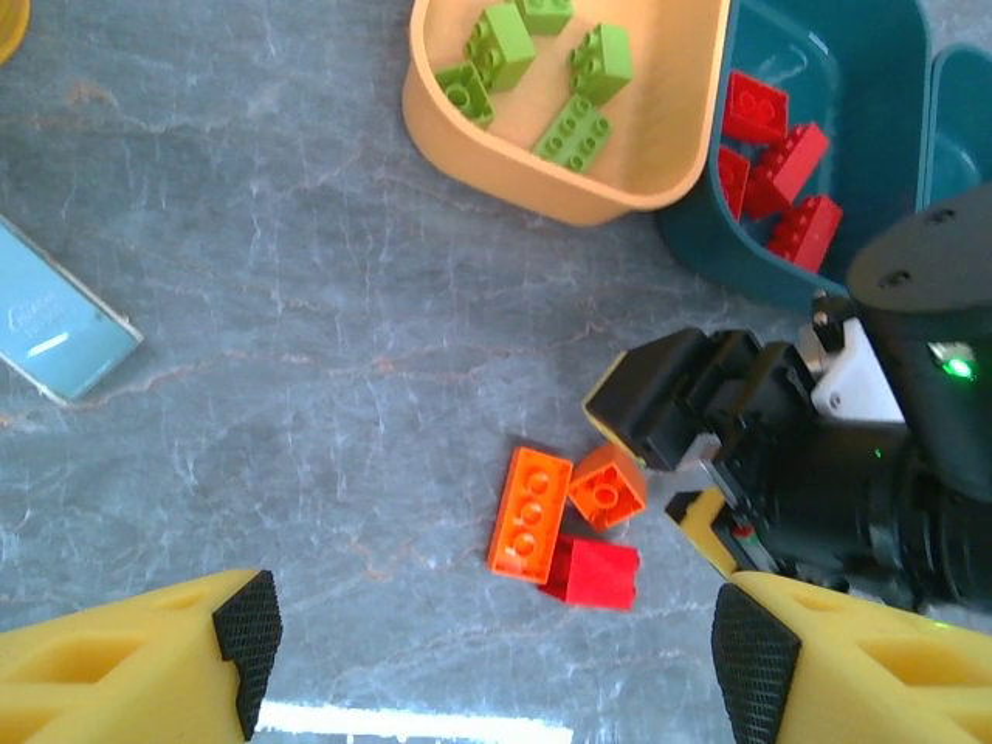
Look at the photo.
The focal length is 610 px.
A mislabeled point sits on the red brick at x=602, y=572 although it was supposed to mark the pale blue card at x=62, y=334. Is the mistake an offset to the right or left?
right

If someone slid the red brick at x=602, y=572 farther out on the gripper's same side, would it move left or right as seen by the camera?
right

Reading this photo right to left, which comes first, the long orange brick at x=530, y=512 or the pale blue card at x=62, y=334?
the long orange brick

